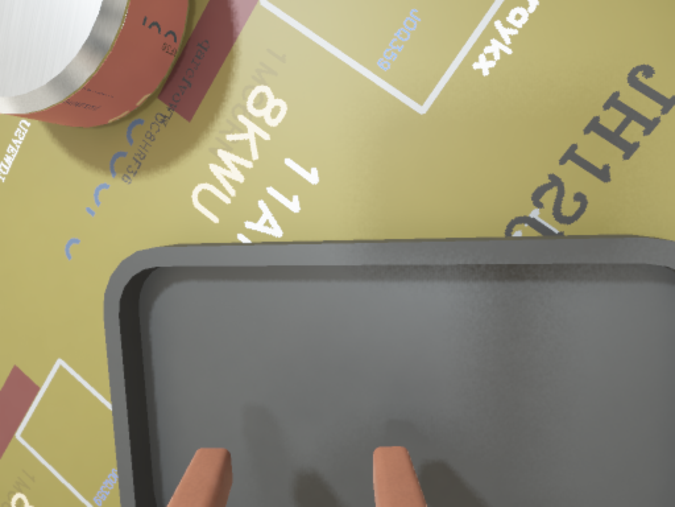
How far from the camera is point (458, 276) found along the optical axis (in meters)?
0.141

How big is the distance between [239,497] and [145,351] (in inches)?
2.44

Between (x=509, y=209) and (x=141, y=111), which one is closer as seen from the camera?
(x=509, y=209)

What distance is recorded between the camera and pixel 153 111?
166 millimetres

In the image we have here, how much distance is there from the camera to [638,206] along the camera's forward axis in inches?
5.08

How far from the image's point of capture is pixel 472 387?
0.143 m

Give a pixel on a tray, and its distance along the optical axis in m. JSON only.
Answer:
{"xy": [398, 369], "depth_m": 0.149}

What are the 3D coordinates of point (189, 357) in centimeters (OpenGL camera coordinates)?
(-5.3, -3.7, -16.9)

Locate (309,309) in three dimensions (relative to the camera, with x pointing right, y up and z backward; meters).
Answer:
(-0.009, -0.018, -0.155)

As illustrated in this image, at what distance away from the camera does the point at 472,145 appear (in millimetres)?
139

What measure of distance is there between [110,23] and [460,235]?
11.5 centimetres

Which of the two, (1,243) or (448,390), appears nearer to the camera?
(448,390)

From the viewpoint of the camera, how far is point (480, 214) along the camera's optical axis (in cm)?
14.0

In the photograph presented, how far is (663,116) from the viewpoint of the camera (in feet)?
0.411

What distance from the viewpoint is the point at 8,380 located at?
0.197 meters

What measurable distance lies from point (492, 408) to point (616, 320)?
4.3 centimetres

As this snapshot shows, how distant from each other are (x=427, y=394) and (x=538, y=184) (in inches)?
2.78

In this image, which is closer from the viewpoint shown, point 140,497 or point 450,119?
point 450,119
